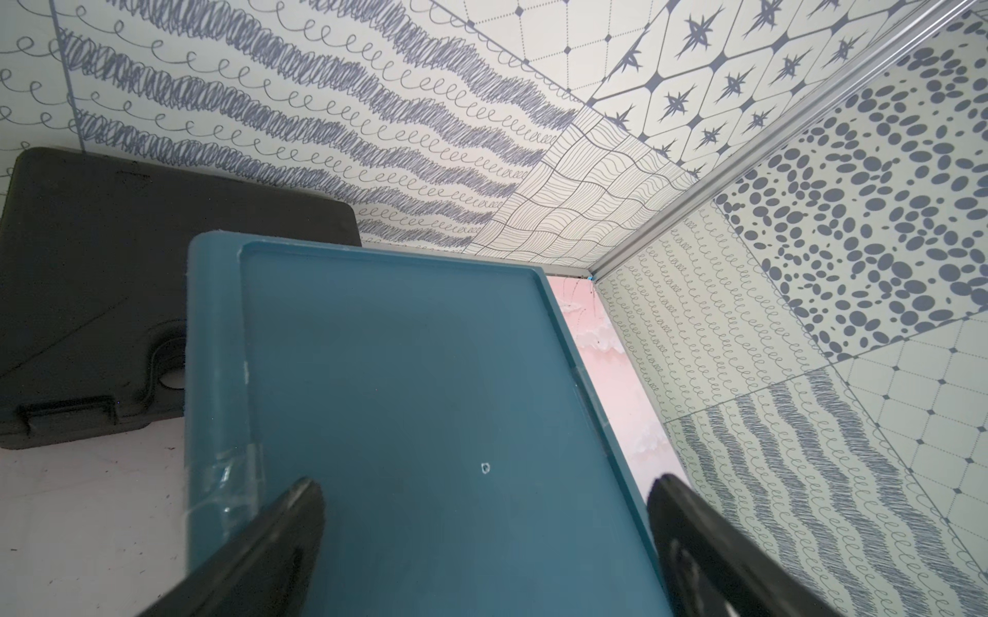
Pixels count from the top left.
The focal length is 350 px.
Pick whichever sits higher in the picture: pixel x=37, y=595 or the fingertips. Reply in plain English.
The fingertips are higher in the picture.
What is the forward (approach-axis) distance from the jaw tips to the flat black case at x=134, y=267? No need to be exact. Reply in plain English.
The flat black case at x=134, y=267 is 16 centimetres ahead.
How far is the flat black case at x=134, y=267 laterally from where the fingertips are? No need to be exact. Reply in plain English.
Around 25 centimetres to the left.
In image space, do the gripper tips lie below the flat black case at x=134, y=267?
Yes.
